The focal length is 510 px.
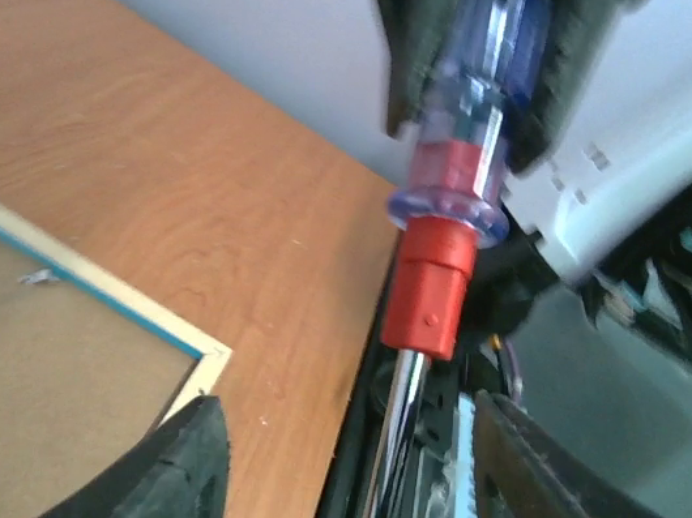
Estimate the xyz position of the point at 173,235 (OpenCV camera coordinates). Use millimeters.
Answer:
(-136, -19, 400)

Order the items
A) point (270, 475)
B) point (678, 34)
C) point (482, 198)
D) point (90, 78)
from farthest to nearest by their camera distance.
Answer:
point (678, 34) > point (90, 78) > point (270, 475) > point (482, 198)

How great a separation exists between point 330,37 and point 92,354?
1.609ft

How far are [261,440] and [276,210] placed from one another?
23.7 cm

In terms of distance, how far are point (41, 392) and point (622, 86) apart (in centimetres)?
62.2

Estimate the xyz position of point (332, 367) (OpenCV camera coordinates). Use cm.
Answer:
(-1.1, 8.2, 39.3)

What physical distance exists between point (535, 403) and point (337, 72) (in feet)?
1.49

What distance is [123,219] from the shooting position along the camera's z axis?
0.38 meters

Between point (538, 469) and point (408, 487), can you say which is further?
point (408, 487)

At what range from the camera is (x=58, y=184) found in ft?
1.22

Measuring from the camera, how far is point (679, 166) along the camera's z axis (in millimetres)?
317

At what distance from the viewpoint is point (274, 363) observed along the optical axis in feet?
1.21

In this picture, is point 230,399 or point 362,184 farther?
point 362,184

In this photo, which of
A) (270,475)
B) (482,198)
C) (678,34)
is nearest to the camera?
(482,198)

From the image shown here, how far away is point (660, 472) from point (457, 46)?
1.922ft

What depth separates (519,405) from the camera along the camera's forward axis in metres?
0.47

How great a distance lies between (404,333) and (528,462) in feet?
0.11

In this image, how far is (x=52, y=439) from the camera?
25.9 cm

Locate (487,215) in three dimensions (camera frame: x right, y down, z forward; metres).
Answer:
(0.026, -0.008, 0.095)

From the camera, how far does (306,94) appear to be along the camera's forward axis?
67.4cm

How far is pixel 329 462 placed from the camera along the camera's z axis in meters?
0.34

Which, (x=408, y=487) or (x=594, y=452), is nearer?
(x=408, y=487)

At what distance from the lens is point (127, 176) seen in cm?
41.6
